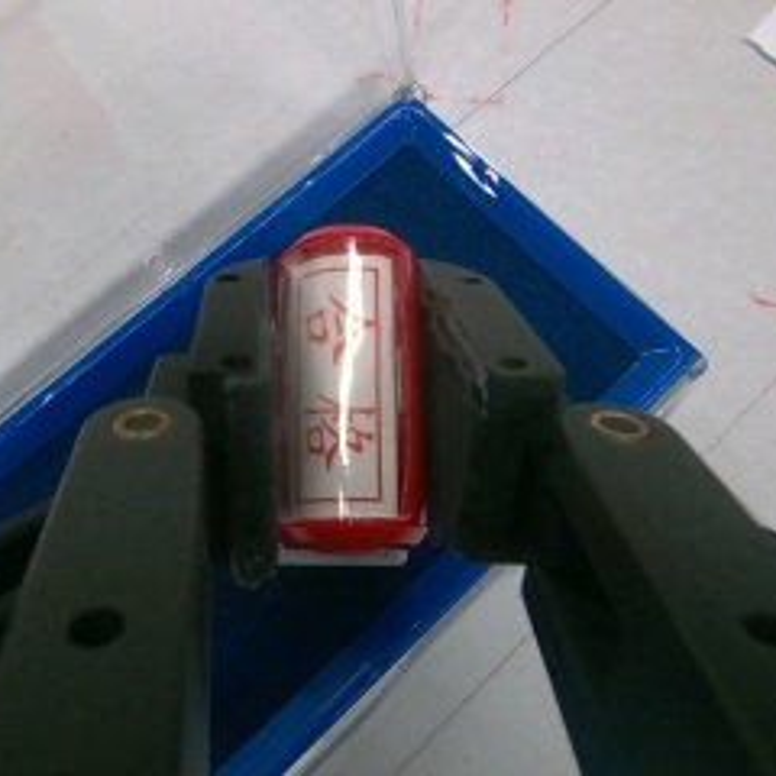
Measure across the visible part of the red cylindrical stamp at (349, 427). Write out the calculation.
Real size: about 5.0 cm
Edge pixels: (346, 224), (351, 557)
Apparent size = sqrt((351 - 346)^2 + (557 - 224)^2) = 333 px
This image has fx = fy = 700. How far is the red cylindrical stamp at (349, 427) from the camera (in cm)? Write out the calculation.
Depth = focal length * real size / apparent size = 700 * 5.0 / 333 = 10.5 cm
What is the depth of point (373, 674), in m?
0.12
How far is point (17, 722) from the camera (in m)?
0.05
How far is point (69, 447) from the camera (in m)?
0.14
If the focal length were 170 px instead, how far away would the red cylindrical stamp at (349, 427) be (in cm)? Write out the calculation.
Depth = focal length * real size / apparent size = 170 * 5.0 / 333 = 2.6 cm
